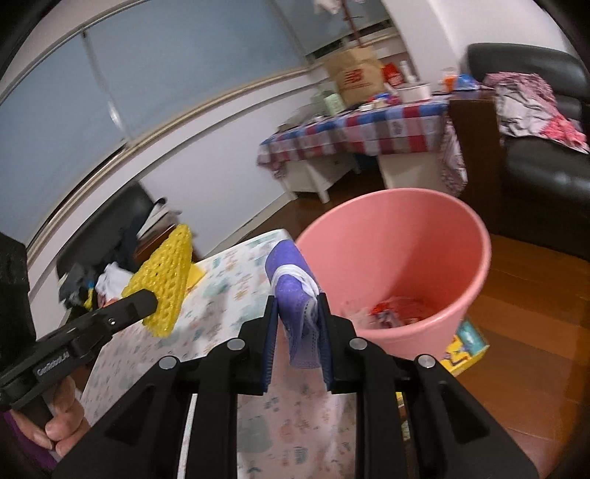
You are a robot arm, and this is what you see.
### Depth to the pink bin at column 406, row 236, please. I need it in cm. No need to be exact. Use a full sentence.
The estimated depth of the pink bin at column 406, row 236 from the camera is 32 cm.

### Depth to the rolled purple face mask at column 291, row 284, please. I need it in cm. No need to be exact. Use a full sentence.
The estimated depth of the rolled purple face mask at column 291, row 284 from the camera is 12 cm.

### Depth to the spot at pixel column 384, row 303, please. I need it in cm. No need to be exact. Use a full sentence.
The estimated depth of the spot at pixel column 384, row 303 from the camera is 39 cm.

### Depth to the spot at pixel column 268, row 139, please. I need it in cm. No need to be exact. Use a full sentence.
The estimated depth of the spot at pixel column 268, row 139 from the camera is 151 cm.

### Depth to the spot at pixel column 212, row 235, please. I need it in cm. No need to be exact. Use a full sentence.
The estimated depth of the spot at pixel column 212, row 235 from the camera is 151 cm.

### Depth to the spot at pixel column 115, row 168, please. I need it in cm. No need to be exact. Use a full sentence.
The estimated depth of the spot at pixel column 115, row 168 from the camera is 95 cm.

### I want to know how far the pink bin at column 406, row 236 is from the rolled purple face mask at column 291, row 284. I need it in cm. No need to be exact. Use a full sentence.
The distance of the pink bin at column 406, row 236 from the rolled purple face mask at column 291, row 284 is about 26 cm.

